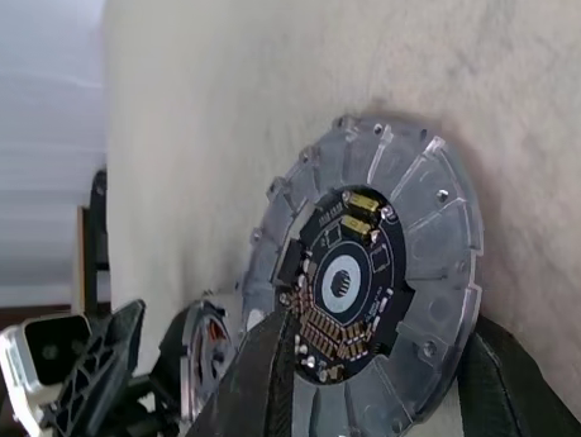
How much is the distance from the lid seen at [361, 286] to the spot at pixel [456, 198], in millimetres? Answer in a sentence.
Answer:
The real-world distance between the lid seen at [361, 286] and the spot at pixel [456, 198] is approximately 34 millimetres.
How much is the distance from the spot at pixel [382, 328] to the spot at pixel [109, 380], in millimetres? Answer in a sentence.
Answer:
The real-world distance between the spot at pixel [382, 328] and the spot at pixel [109, 380] is approximately 155 millimetres.
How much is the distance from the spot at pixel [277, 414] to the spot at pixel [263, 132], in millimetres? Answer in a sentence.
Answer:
The real-world distance between the spot at pixel [277, 414] and the spot at pixel [263, 132] is approximately 163 millimetres.
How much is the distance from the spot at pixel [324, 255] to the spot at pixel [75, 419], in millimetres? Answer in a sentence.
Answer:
The real-world distance between the spot at pixel [324, 255] and the spot at pixel [75, 419] is approximately 160 millimetres.
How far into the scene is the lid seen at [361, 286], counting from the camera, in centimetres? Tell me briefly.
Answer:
The lid seen at [361, 286] sits 12.4 centimetres from the camera.
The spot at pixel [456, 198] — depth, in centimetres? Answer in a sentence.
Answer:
Seen from the camera, the spot at pixel [456, 198] lies at a depth of 10.3 centimetres.
